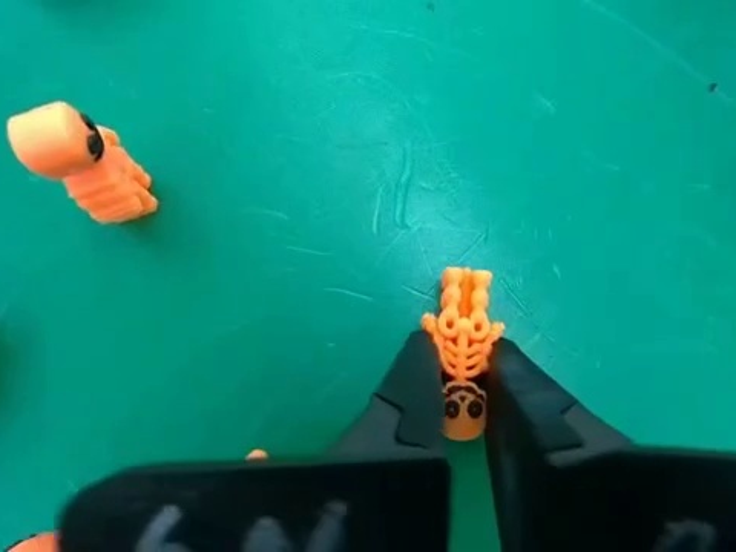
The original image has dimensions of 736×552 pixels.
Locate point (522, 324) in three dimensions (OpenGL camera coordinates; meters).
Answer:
(0.033, -0.010, -0.104)

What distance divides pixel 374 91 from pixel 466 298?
0.05 m

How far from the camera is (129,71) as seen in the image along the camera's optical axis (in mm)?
120

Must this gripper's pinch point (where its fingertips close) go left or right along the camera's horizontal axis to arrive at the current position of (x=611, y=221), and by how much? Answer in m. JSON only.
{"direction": "right", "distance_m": 0.034}

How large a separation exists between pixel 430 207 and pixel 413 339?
0.03 metres

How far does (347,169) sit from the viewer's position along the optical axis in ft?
0.37

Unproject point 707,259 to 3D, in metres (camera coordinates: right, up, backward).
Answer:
(0.076, 0.004, -0.105)

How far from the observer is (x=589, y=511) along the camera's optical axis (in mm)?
48

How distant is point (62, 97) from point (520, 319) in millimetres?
115

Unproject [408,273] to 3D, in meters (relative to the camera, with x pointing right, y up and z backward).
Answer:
(0.009, 0.000, -0.108)

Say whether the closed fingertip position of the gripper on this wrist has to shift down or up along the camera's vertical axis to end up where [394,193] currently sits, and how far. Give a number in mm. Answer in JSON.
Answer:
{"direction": "up", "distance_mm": 37}

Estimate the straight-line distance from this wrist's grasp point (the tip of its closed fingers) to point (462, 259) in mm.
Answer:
22

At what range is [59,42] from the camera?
0.403 feet

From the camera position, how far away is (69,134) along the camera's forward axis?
87 mm

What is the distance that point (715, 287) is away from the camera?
103 millimetres

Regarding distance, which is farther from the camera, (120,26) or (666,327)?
(120,26)

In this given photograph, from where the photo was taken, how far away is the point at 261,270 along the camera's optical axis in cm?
11.0

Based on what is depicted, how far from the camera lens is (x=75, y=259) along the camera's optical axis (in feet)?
0.37

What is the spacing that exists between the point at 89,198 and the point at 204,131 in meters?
0.03

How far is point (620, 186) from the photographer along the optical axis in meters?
0.11

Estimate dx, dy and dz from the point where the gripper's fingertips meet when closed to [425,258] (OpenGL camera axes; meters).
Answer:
(-0.008, 0.023, 0.000)

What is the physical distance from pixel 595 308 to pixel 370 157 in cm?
6.0

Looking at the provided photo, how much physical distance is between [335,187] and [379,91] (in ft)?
0.08
